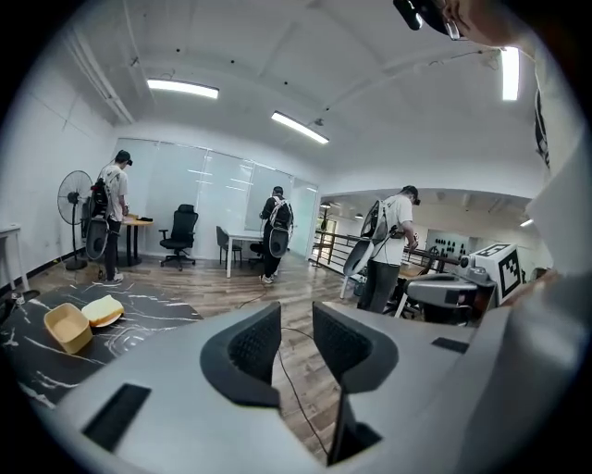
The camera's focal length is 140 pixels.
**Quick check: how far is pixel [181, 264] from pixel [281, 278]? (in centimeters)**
roughly 193.0 cm

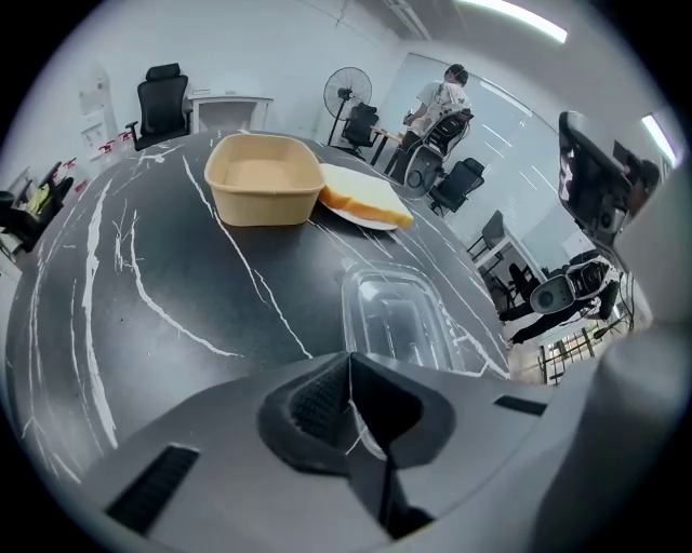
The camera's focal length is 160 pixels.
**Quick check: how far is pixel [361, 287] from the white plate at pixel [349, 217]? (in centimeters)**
roughly 8.7 cm

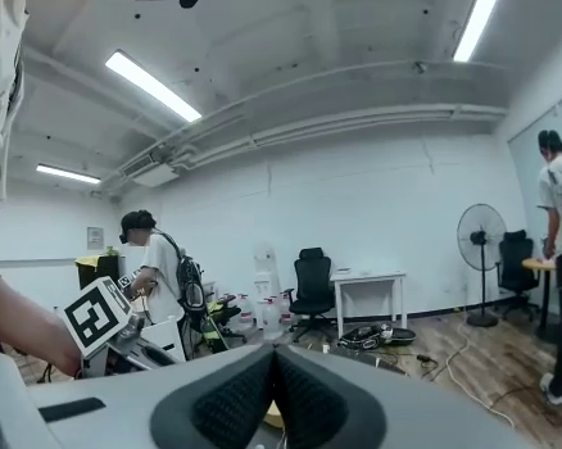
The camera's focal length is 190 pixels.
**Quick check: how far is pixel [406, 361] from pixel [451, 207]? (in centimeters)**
roughly 206.7 cm

